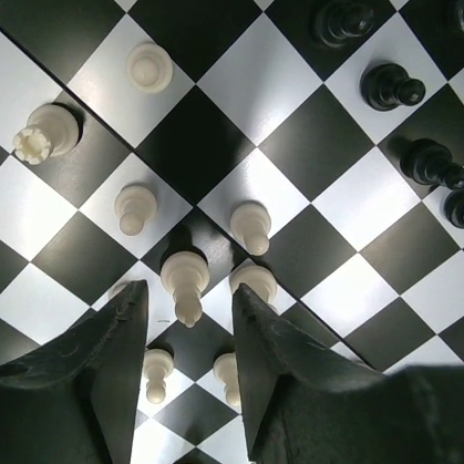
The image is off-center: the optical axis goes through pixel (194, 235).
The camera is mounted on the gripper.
Hey, could you tell me where the tiny black chessmen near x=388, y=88 sits relative to the gripper camera? Give me x, y, z in cm, with the axes defined as x right, y down, z forward.

(6.4, -4.8, 14.1)

